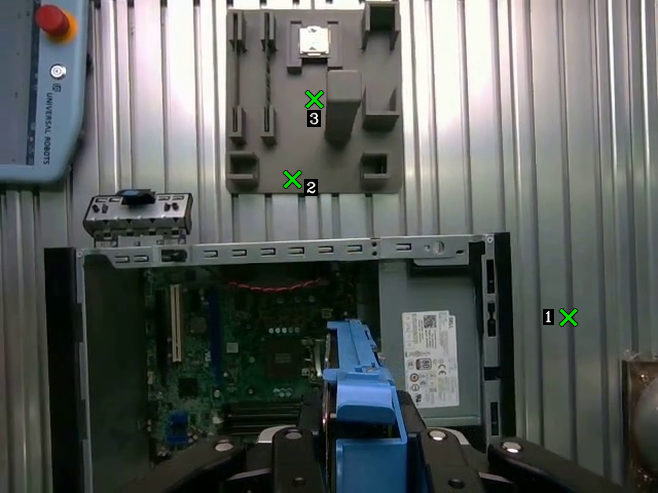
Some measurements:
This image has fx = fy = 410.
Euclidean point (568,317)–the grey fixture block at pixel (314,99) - 40.1 cm
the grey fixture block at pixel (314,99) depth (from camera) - 47.6 cm
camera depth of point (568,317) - 48.7 cm
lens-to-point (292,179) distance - 47.8 cm
